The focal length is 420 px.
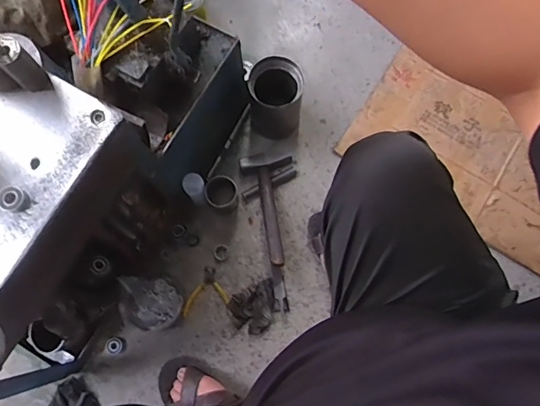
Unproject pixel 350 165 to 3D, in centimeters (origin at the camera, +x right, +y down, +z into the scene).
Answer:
(10.0, -4.7, 52.6)

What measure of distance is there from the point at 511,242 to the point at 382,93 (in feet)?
1.498

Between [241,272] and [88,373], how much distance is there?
393mm

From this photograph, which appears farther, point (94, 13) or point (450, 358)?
point (94, 13)

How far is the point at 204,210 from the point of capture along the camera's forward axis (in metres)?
0.990

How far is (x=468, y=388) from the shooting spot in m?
0.290

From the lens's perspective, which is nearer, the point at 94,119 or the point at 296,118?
the point at 94,119

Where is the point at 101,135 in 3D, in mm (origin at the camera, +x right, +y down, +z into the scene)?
(-231, -92, 582)

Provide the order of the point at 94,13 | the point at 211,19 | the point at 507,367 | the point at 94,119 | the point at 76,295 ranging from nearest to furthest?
the point at 507,367, the point at 94,119, the point at 94,13, the point at 76,295, the point at 211,19

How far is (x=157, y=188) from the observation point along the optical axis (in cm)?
83.2

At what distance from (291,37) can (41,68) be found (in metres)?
0.701

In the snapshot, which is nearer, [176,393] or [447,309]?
[447,309]

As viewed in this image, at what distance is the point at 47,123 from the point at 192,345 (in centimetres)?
56.1

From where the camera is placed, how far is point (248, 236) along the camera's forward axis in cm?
99.2

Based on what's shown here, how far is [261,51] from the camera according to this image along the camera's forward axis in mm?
1115

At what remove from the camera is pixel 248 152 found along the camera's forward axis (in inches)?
40.93

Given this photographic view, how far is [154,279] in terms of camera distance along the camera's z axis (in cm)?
92.0

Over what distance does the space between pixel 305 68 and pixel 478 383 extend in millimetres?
945

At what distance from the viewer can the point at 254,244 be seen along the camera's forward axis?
38.87 inches

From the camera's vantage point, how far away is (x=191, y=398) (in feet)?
2.851

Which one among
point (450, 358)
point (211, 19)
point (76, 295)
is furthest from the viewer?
point (211, 19)

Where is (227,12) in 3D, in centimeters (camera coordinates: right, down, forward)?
(-11.3, -50.7, 112.9)

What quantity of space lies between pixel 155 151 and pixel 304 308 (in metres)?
0.471
